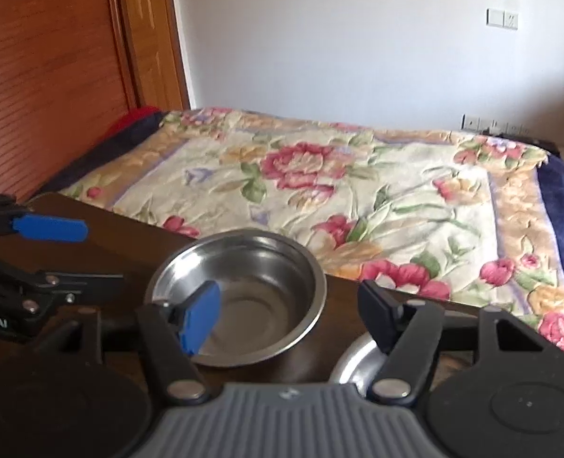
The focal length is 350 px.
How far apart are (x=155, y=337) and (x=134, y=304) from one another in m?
0.239

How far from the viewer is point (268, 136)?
120.1 cm

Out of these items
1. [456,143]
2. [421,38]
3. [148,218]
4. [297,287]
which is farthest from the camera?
[421,38]

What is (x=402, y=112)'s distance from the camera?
1.819 meters

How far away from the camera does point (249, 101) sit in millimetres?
2175

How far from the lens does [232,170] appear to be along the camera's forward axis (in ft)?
3.350

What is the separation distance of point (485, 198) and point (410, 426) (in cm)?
91.6

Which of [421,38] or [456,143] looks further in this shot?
[421,38]

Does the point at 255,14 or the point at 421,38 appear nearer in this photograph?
the point at 421,38

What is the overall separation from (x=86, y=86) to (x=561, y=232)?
59.58 inches

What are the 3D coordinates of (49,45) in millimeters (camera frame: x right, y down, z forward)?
(-748, -563, 801)

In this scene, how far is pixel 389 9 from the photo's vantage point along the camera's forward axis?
1.483 metres

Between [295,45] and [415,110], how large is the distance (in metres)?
0.789

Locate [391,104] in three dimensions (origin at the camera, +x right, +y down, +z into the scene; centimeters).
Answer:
(62.2, -70.3, 181.9)

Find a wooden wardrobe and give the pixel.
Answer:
(6,61)

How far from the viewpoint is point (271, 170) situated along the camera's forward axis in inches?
39.57

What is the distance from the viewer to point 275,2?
169.1cm

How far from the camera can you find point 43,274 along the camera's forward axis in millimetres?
140
